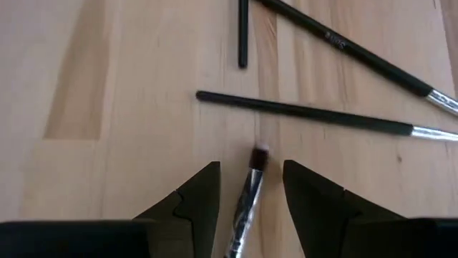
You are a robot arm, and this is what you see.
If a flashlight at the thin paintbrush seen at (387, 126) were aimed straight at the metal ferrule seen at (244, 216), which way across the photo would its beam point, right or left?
Left.

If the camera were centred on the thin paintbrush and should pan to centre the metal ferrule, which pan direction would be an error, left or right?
Right.

